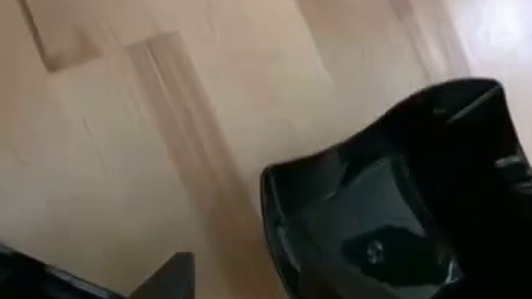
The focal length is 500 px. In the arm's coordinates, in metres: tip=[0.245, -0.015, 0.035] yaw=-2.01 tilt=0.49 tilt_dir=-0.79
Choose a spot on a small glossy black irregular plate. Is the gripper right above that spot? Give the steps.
Small glossy black irregular plate: pixel (420, 228)
Where the gripper would land: (217, 267)
Gap right in the picture ~ 0.064 m
Gap up in the picture ~ 0.012 m
Picture right, in the arm's axes = (cos(yaw), sin(yaw)) = (cos(-2.01), sin(-2.01)) = (-0.425, -0.905)
Picture up, in the arm's axes = (-sin(yaw), cos(yaw)) = (0.905, -0.425)
Move = gap right * picture right + gap up * picture up = 0.064 * (-0.425, -0.905) + 0.012 * (0.905, -0.425) = (-0.016, -0.063) m
Goal = tip + move = (0.245, -0.015) + (-0.016, -0.063) = (0.229, -0.078) m
Distance to move = sqrt((-0.016)**2 + (-0.063)**2) = 0.065 m
Lined up (within 0.02 m)? 0.065 >= 0.02, so no
